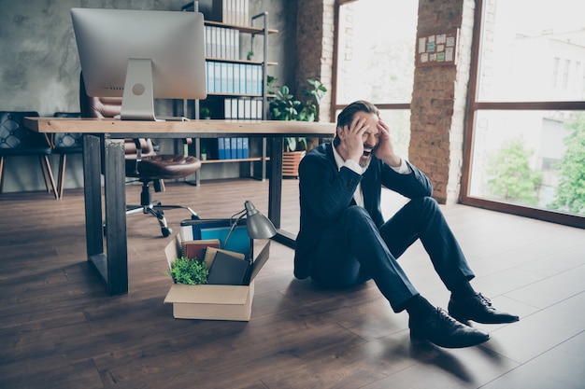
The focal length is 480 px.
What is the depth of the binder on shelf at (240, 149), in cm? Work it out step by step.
Edge pixels: (239, 137), (239, 158)
Physical size ≈ 24.5 cm
Size in pixels = 158 - 137 = 21 px
Depth = focal length × physical size / size in pixels = 480 × 24.5 / 21 = 560.0 cm
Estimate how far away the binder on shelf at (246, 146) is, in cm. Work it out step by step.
Edge pixels: (245, 137), (245, 158)
Physical size ≈ 24.5 cm
Size in pixels = 158 - 137 = 21 px
Depth = focal length × physical size / size in pixels = 480 × 24.5 / 21 = 560.0 cm
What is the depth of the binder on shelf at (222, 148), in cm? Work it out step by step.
Edge pixels: (222, 137), (221, 159)
Physical size ≈ 24.7 cm
Size in pixels = √((222 - 221)² + (159 - 137)²) = 22 px
Depth = focal length × physical size / size in pixels = 480 × 24.7 / 22 = 538.9 cm
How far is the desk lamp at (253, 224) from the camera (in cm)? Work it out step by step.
Edge pixels: (228, 232), (276, 232)
Physical size ≈ 17.1 cm
Size in pixels = 276 - 228 = 48 px
Depth = focal length × physical size / size in pixels = 480 × 17.1 / 48 = 171.0 cm
